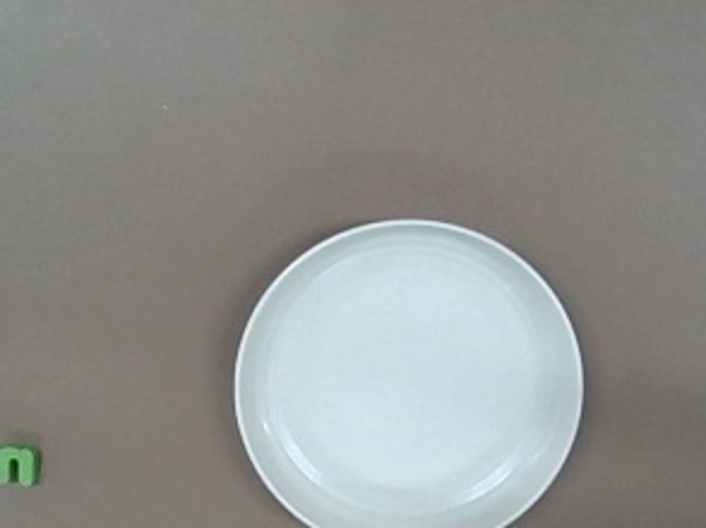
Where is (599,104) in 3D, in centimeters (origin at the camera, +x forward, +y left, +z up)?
(52.5, -13.7, 8.8)

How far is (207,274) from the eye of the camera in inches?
21.42

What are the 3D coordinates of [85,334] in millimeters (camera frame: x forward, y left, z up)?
(551, 158, -43)

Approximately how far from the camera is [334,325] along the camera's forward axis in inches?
21.19

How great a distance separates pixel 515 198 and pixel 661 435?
6.63 inches

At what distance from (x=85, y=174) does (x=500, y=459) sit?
29.3cm

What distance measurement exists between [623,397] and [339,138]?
8.85 inches

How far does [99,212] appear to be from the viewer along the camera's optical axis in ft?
1.78

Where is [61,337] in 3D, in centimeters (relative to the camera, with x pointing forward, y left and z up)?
(55.2, 17.3, -4.4)

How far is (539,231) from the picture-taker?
53.5cm

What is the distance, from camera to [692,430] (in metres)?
0.55

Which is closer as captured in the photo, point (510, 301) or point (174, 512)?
point (510, 301)

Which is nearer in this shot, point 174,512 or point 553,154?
point 553,154

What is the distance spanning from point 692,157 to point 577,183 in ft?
0.22

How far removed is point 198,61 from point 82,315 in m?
0.16

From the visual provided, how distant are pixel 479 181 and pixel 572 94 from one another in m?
0.07

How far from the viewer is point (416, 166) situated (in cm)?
53.3

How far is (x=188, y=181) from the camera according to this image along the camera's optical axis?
538 millimetres

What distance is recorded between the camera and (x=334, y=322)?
1.764 ft

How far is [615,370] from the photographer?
21.39 inches
